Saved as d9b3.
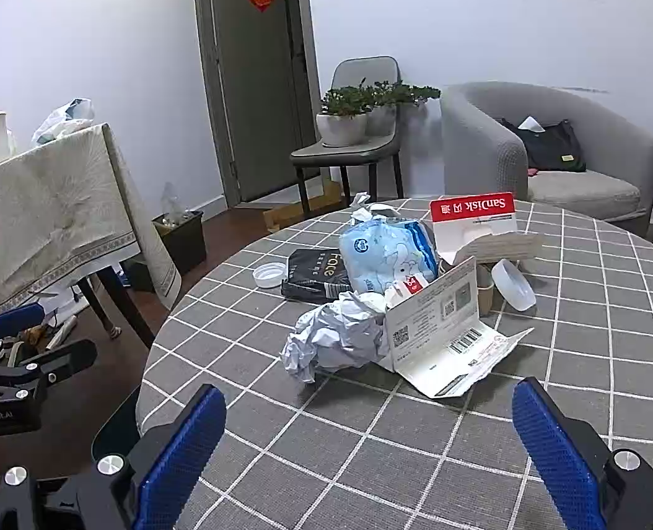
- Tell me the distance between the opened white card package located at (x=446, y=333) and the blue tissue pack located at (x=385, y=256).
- 8.0 cm
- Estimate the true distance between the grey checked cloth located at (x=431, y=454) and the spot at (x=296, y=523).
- 7.1 cm
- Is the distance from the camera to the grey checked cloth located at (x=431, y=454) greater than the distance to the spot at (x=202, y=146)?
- no
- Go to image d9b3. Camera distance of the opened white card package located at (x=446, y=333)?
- 22.3 cm
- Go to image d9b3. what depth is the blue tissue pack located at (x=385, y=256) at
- 27.9 cm
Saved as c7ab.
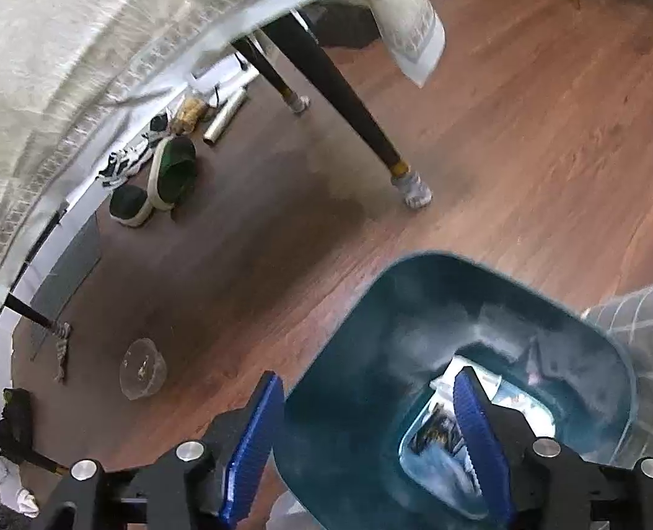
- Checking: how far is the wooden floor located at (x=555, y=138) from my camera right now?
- 61.6 cm
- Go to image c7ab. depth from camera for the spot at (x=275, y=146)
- 98.4 cm
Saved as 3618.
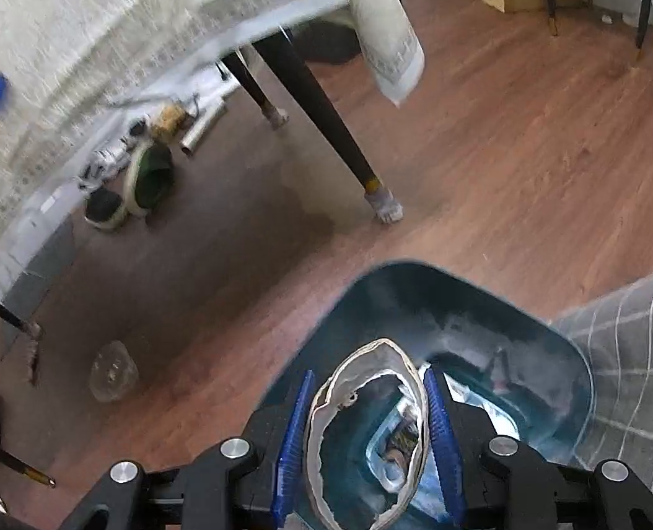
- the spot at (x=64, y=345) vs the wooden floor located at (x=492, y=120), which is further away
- the spot at (x=64, y=345)
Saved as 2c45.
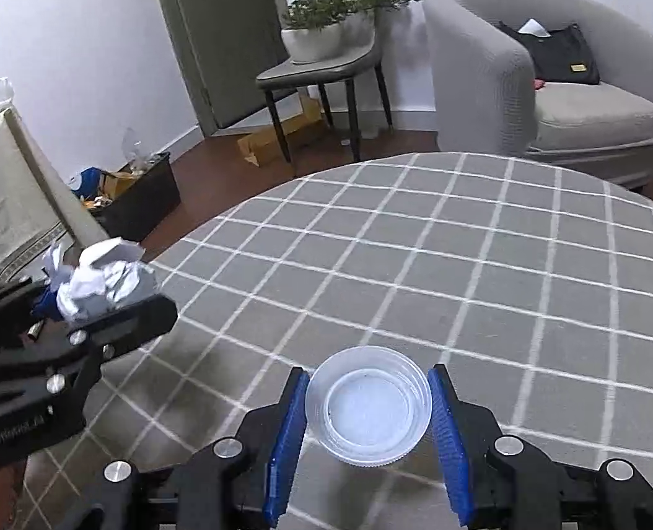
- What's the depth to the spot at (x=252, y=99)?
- 242.6 cm
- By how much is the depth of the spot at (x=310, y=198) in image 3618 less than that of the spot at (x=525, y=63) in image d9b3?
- 47.1 cm
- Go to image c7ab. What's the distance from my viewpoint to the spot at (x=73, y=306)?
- 114.9 cm
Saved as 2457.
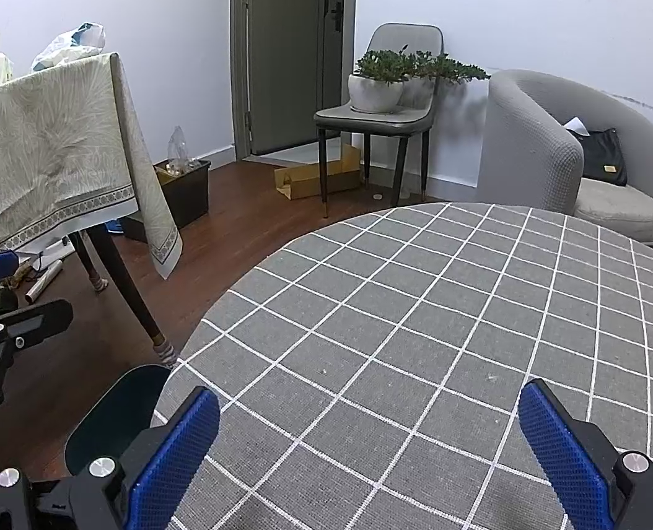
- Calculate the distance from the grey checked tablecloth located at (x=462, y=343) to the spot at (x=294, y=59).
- 260.8 cm
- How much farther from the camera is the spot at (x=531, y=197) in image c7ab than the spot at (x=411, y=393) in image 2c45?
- 47.3 cm
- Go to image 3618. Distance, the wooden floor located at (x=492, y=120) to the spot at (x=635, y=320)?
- 74.1 cm
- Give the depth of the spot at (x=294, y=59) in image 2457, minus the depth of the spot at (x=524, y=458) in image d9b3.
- 220.3 cm
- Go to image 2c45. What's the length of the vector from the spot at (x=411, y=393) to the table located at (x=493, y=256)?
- 13.0 cm
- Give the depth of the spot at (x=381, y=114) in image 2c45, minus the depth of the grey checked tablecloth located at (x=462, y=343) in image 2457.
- 140.8 cm
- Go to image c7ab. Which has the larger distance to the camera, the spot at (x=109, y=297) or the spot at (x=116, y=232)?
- the spot at (x=116, y=232)
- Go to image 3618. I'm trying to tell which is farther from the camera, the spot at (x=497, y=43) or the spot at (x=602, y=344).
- the spot at (x=497, y=43)
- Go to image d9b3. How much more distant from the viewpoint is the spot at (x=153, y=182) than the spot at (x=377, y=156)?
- 63.7 cm
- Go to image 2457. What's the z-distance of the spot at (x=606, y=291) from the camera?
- 24.4 cm
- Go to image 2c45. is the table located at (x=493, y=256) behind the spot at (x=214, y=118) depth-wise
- no
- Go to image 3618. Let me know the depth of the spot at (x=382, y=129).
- 87.8 cm
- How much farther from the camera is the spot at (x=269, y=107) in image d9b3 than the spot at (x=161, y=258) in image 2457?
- 193.5 cm
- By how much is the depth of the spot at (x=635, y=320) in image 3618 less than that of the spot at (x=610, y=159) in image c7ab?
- 37.8 cm
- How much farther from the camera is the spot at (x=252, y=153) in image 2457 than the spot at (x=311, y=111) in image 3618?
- 193.6 cm
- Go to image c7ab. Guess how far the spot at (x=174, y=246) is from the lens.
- 98.0 cm
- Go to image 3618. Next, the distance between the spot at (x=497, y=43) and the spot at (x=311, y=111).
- 83.4 cm
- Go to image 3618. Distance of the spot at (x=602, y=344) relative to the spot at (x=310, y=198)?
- 69.4 cm
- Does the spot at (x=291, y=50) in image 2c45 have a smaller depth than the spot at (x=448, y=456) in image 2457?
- no
